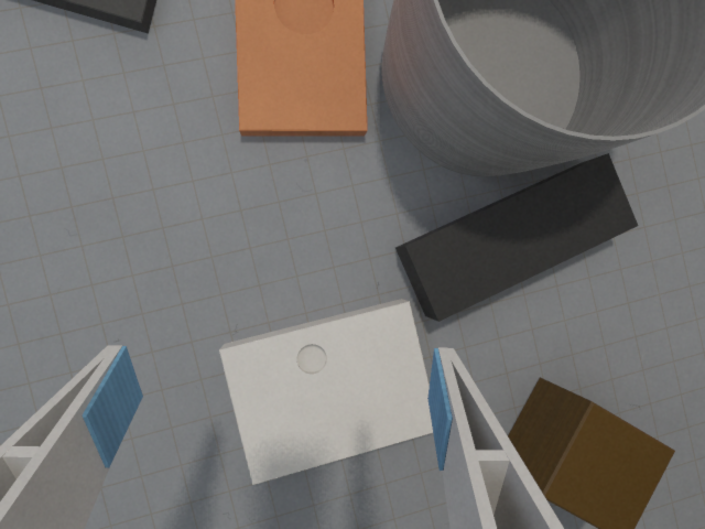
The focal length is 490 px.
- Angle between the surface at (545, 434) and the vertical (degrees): 0
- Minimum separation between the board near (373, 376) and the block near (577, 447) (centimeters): 5
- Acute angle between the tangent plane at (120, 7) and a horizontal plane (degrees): 0
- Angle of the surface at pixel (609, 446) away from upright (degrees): 90
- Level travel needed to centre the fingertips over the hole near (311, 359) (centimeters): 3
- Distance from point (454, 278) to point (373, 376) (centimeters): 7
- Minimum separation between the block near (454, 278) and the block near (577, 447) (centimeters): 6
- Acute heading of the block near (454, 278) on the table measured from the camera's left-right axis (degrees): 24
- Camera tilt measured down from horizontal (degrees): 83
